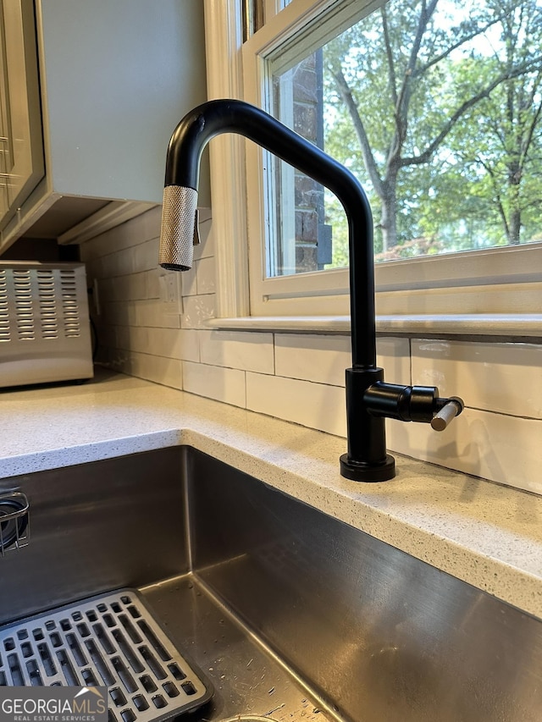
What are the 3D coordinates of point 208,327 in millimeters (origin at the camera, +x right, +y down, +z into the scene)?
(-131, -71, 1136)

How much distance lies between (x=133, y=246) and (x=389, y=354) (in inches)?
40.4

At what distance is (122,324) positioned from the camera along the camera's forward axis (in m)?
1.71

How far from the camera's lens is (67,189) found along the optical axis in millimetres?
980

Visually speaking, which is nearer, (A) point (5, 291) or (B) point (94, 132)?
(B) point (94, 132)

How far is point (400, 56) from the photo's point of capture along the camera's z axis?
0.81m

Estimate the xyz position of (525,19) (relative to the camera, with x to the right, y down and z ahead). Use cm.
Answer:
(30, -41, 64)

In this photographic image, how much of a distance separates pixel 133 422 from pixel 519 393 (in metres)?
0.66

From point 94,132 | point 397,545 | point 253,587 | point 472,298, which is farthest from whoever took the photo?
point 94,132

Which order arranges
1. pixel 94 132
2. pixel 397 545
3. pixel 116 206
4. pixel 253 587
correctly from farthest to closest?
1. pixel 116 206
2. pixel 94 132
3. pixel 253 587
4. pixel 397 545

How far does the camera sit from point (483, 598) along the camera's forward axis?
0.52 metres

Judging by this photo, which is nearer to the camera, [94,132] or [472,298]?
[472,298]

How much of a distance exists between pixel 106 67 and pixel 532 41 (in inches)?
28.9

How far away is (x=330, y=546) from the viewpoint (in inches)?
27.7

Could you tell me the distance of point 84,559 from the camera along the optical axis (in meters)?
0.91

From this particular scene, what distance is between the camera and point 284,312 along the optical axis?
3.33 ft

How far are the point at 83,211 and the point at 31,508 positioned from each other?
2.97 feet

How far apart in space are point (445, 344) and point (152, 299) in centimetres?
97

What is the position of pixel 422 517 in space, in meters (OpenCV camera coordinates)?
(0.15, 0.15, 0.52)

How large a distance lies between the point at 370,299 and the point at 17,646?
2.28ft

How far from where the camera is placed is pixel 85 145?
100 cm

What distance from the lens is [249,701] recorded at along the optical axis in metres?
0.68

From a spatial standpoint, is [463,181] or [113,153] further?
[113,153]
